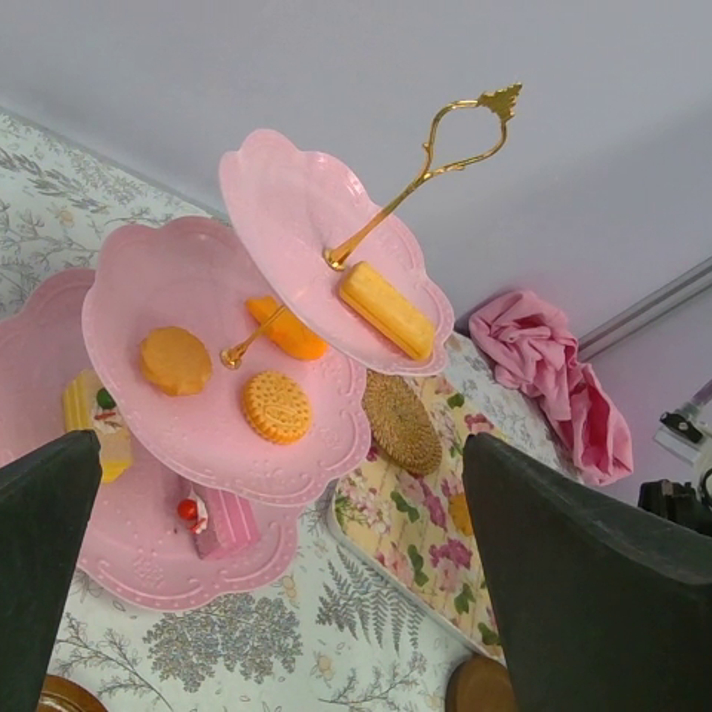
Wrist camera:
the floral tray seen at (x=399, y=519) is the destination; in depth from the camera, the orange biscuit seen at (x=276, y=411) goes farther
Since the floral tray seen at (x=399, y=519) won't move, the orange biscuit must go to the right in the image to meet it.
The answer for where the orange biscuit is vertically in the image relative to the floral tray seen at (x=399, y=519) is up.
